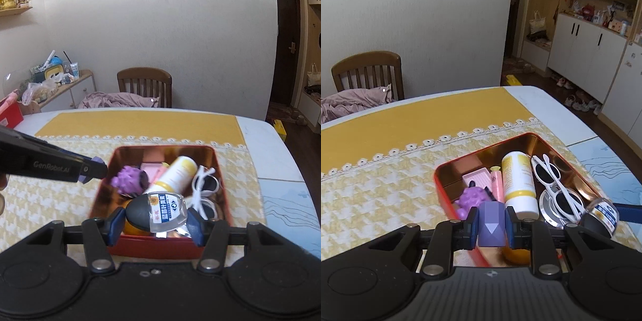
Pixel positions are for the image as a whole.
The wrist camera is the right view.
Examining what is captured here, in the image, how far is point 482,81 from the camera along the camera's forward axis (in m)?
1.298

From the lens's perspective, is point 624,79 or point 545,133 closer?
point 545,133

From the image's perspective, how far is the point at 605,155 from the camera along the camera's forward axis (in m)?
0.397

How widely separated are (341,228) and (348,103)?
777mm

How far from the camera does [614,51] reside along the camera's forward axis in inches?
54.80

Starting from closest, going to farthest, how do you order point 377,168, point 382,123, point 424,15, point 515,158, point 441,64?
point 515,158
point 377,168
point 382,123
point 424,15
point 441,64

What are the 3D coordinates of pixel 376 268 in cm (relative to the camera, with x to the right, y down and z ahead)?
(-3.7, 3.7, 5.4)

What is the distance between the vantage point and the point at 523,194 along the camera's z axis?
0.250 meters

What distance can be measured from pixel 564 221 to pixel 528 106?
13.54 inches

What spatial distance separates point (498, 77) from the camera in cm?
133.7

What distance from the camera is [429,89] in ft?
3.836

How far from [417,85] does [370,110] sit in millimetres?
742

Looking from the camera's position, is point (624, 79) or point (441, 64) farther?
point (624, 79)

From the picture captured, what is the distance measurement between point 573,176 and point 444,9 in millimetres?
1079

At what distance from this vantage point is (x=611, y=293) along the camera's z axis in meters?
0.039

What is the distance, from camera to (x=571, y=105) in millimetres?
1956

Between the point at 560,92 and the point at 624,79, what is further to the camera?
the point at 560,92

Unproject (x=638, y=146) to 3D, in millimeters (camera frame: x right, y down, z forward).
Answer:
(1532, -148, 1483)

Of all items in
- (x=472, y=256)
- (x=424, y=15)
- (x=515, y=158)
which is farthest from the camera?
(x=424, y=15)

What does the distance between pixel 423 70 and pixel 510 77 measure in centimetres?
82.8

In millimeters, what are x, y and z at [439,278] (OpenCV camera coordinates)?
(-14, 37, 54)

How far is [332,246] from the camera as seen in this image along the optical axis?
0.720 feet

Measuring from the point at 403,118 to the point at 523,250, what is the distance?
0.381 metres
